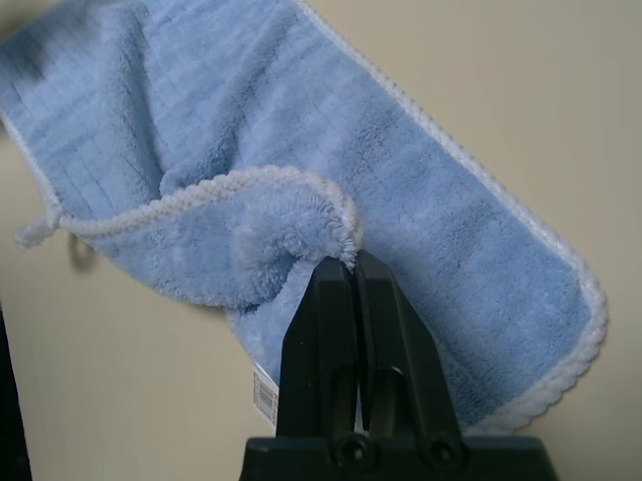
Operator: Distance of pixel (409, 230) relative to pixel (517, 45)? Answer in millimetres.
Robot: 108 millimetres
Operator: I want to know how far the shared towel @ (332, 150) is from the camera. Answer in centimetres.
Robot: 18.9 centimetres
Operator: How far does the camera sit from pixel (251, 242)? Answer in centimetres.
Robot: 14.2 centimetres
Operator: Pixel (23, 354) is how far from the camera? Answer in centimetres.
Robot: 19.2 centimetres
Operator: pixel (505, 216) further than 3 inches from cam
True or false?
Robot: true
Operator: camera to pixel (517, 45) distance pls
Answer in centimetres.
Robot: 18.9 centimetres
